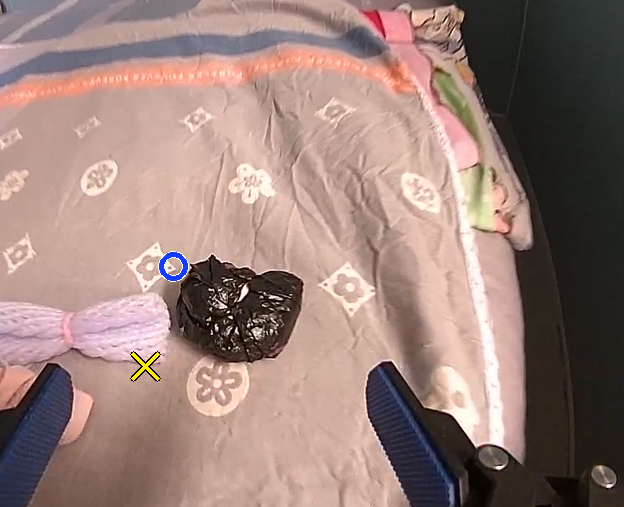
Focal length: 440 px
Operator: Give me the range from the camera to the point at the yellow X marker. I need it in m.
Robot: The depth is 0.29 m.
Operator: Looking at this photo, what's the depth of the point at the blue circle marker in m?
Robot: About 0.35 m from the camera.
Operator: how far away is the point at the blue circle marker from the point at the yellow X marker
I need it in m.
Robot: The distance is about 0.09 m.
